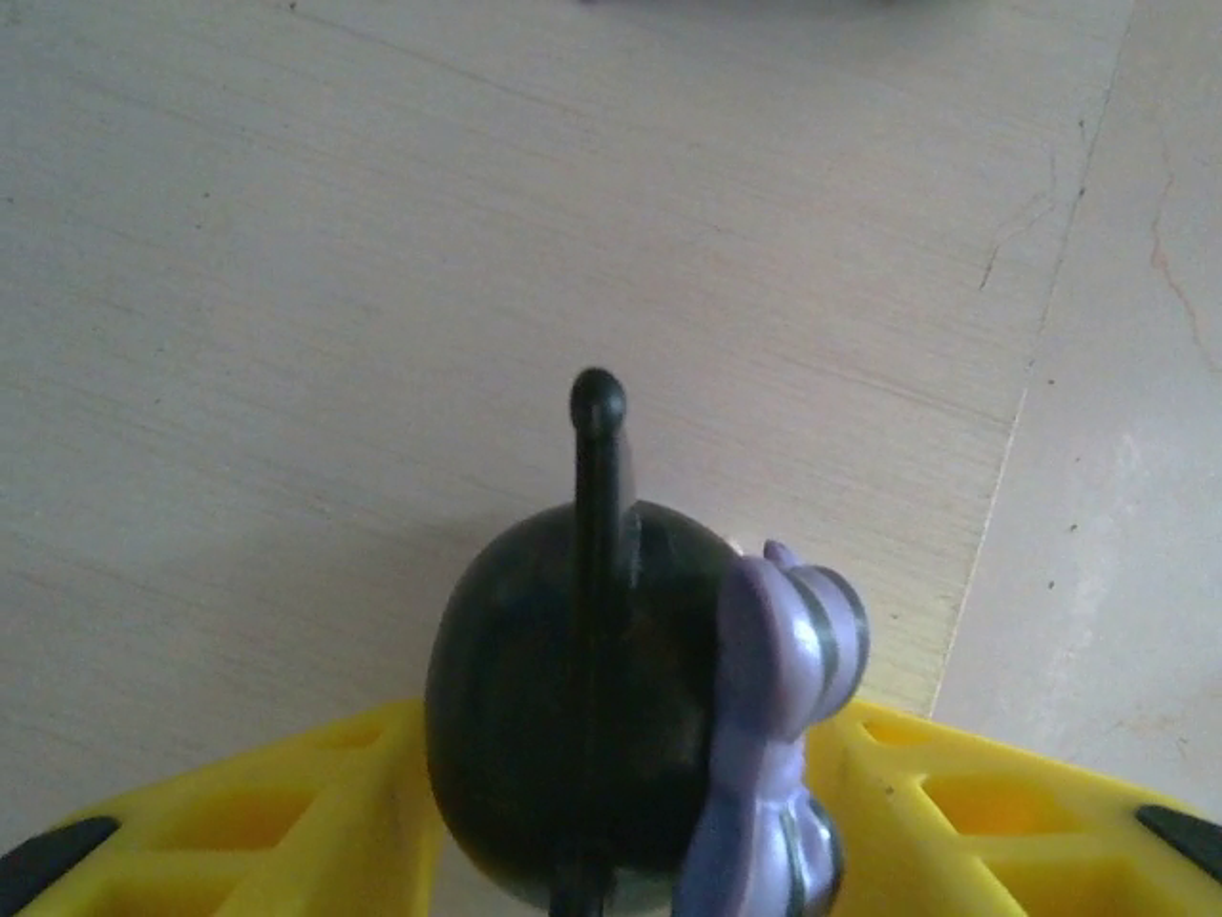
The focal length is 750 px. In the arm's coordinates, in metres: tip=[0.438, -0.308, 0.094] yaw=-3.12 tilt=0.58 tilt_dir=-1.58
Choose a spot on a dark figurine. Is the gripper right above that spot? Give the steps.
Dark figurine: pixel (545, 688)
Where the gripper would land: (624, 737)
Error right in the image ~ -0.007 m
Error up in the image ~ 0.010 m
Image right, in the arm's axes = (cos(yaw), sin(yaw)) = (cos(-3.12), sin(-3.12)) = (-1.000, -0.022)
Image up, in the arm's axes = (-sin(yaw), cos(yaw)) = (0.022, -1.000)
Move = error right * image right + error up * image up = -0.007 * (-1.000, -0.022) + 0.010 * (0.022, -1.000) = (0.007, -0.010) m
Goal = tip + move = (0.438, -0.308) + (0.007, -0.010) = (0.445, -0.318) m
Length of the move = sqrt(0.007**2 + (-0.010)**2) = 0.012 m
Lined up (within 0.02 m)? 0.012 < 0.02, so yes
